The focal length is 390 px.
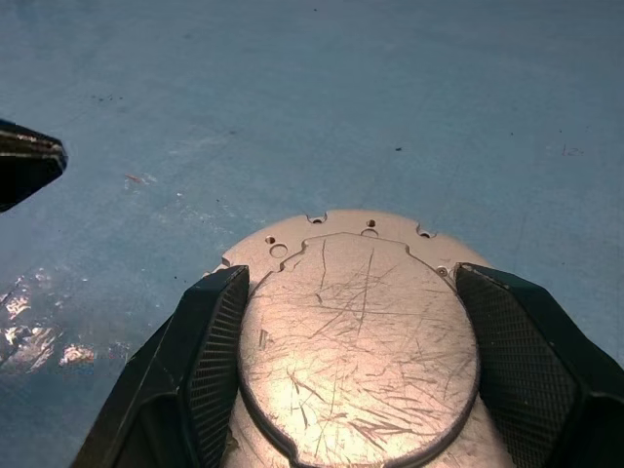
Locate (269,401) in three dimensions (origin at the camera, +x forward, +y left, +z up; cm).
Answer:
(8.2, 0.8, -3.6)

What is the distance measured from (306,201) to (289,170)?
0.076 feet

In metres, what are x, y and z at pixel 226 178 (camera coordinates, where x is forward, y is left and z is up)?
(0.189, 0.040, 0.027)

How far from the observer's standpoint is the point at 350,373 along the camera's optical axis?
8.6 centimetres

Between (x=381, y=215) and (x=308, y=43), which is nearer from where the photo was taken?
(x=381, y=215)

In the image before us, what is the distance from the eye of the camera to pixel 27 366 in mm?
126

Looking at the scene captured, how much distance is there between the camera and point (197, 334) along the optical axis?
0.228ft

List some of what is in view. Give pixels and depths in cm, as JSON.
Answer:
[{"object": "lid", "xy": [356, 321], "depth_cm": 9.6}]

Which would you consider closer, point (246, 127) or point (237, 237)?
point (237, 237)

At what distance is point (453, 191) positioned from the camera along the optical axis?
0.18 meters

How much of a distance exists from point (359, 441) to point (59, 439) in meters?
0.09

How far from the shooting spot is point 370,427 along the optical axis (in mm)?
78

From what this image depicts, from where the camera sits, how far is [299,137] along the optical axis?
0.21 metres

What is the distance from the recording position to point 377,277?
0.10 metres

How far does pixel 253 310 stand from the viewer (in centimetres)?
9.8

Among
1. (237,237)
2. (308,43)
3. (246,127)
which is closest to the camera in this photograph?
(237,237)

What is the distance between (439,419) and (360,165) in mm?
137

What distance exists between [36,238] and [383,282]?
0.506 feet
